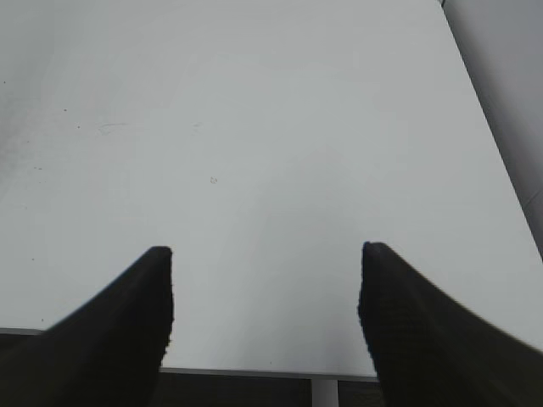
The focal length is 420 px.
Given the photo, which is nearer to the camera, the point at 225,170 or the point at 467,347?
the point at 467,347

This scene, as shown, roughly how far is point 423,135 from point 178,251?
291 millimetres

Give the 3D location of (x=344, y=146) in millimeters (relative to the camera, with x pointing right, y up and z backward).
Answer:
(76, 45, -449)

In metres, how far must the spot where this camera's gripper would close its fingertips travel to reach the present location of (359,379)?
0.241

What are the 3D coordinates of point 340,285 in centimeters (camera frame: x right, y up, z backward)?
(5.7, -8.3, -35.7)

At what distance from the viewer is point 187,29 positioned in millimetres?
557

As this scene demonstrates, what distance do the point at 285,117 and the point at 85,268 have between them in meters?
0.255

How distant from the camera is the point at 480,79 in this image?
56.0cm

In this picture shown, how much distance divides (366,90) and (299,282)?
26.2cm

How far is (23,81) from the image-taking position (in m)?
0.483

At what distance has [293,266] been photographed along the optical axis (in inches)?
14.35

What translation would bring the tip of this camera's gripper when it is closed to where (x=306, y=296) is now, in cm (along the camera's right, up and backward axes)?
(2.9, -6.5, -22.9)

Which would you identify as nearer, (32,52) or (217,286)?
(217,286)

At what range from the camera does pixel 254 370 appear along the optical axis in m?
0.315

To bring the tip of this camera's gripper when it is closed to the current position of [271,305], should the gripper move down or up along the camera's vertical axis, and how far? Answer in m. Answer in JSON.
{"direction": "down", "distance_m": 0.072}

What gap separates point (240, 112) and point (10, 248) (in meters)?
0.258

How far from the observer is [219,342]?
324mm

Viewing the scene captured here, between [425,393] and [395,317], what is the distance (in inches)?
0.72

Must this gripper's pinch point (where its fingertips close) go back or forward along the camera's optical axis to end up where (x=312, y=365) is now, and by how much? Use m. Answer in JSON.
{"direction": "forward", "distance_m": 0.197}

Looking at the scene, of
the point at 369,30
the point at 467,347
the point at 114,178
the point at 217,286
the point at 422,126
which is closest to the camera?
the point at 467,347

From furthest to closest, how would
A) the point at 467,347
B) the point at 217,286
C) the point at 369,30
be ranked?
the point at 369,30 > the point at 217,286 > the point at 467,347

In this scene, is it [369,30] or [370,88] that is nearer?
[370,88]

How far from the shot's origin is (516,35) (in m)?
0.496

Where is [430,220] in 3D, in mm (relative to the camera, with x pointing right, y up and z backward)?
(150, -31, -398)

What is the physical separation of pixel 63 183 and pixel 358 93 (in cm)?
33.6

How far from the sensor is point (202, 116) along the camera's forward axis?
0.465 m

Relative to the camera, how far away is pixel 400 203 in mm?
408
